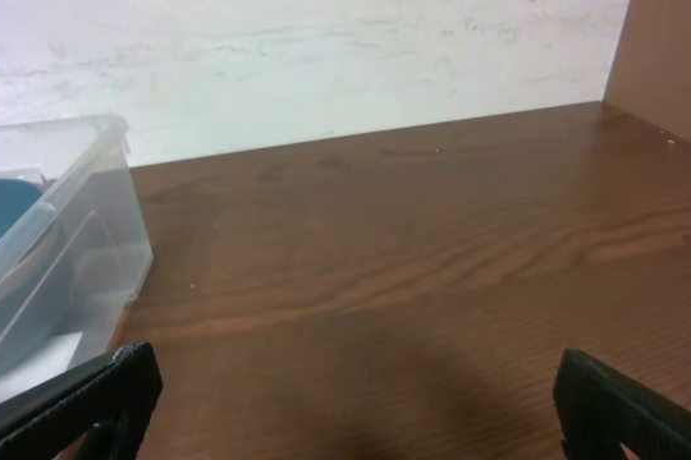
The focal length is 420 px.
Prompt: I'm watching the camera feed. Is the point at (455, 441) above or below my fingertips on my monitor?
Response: below

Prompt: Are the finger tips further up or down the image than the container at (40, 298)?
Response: down

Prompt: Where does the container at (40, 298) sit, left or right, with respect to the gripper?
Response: left

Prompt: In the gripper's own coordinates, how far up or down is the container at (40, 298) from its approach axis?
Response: 6.3 cm down

